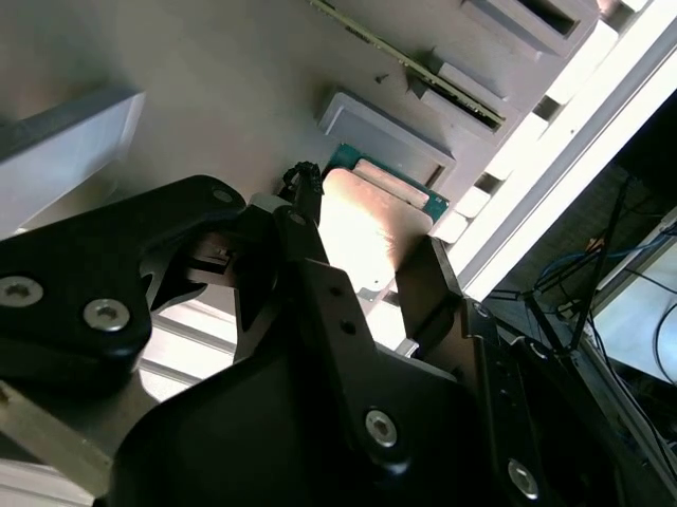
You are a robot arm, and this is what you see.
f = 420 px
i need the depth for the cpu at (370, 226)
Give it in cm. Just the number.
15.1
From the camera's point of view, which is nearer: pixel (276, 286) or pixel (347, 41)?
pixel (276, 286)
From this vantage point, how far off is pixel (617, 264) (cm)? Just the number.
97.1
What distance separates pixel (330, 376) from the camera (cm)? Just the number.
7.0
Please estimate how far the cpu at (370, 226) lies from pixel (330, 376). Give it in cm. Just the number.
8.7
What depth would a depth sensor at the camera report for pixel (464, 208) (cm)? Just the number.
20.5
